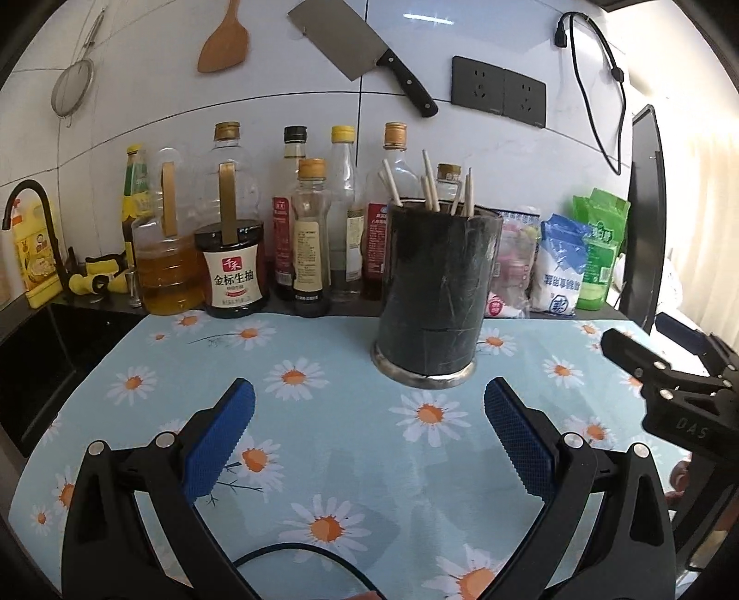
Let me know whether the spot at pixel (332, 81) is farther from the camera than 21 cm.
Yep.
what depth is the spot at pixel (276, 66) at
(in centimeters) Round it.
31 cm.
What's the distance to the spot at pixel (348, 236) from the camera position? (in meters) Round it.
0.37 m.
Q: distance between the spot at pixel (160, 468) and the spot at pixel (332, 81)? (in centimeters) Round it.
47 cm.
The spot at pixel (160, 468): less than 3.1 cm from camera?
Nope.
